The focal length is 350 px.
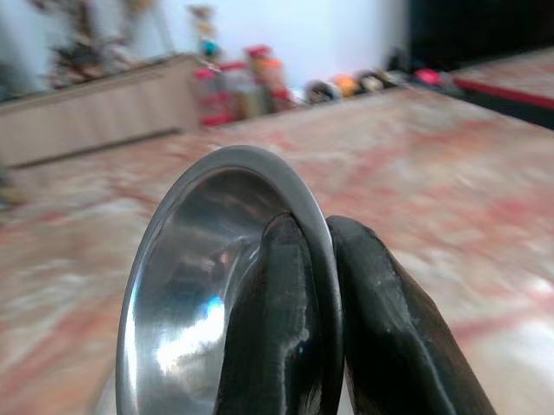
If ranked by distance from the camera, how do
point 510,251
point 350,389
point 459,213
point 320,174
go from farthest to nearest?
1. point 320,174
2. point 459,213
3. point 510,251
4. point 350,389

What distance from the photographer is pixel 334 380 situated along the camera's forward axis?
0.221 feet

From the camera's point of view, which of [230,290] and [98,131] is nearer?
[230,290]

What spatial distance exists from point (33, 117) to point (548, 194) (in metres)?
1.132

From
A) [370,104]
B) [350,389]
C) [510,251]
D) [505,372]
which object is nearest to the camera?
[350,389]

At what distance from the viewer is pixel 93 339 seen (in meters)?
0.303

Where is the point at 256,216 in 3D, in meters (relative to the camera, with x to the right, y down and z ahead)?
(-0.008, 0.004, 0.136)

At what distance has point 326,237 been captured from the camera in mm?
79

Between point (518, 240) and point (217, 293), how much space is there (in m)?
0.278

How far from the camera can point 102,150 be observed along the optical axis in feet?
3.315

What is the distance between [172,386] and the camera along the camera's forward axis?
0.469ft

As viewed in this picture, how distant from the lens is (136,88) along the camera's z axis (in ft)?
3.047

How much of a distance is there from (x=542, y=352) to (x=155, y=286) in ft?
0.753

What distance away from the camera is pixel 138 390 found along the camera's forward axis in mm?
140

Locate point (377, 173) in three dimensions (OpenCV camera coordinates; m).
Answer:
(0.135, -0.046, 0.473)

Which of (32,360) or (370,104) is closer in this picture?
(32,360)

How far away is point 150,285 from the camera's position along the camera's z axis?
0.520 feet

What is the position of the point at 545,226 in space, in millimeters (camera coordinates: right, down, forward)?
(242, 17, 313)

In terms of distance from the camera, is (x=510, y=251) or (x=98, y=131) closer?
(x=510, y=251)

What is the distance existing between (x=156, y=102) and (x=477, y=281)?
90.6 centimetres

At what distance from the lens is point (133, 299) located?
6.13 inches

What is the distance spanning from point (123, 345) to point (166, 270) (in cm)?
3.5

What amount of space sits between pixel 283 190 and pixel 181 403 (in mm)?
101
